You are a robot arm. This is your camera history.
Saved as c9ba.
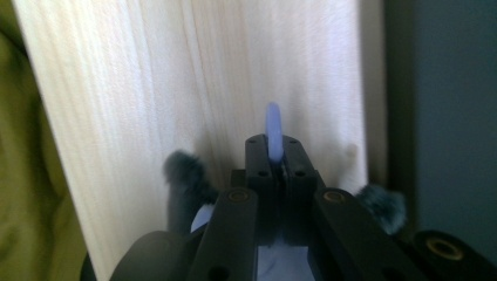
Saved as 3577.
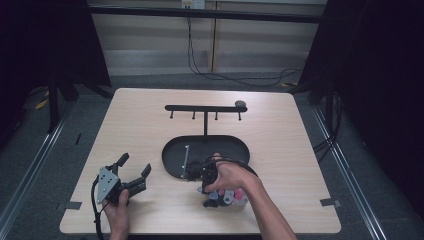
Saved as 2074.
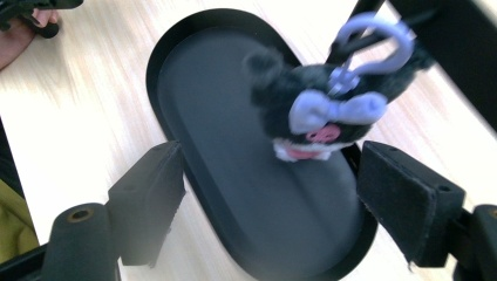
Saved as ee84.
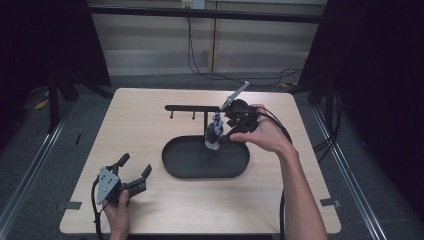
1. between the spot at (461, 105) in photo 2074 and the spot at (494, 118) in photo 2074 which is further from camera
the spot at (461, 105) in photo 2074
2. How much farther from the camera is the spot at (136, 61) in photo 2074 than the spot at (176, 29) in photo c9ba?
18.1 centimetres
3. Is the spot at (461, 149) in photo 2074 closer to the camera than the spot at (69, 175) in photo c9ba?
nope
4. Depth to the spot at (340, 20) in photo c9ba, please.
10.4 centimetres
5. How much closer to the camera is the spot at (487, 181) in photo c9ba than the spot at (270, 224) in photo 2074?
14.0 centimetres
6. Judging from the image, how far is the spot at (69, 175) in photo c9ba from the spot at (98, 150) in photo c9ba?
2.4 centimetres
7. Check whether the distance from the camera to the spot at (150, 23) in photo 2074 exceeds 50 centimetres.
nope
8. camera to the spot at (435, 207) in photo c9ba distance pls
11.8 centimetres
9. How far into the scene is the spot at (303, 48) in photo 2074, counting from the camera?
29.8 centimetres
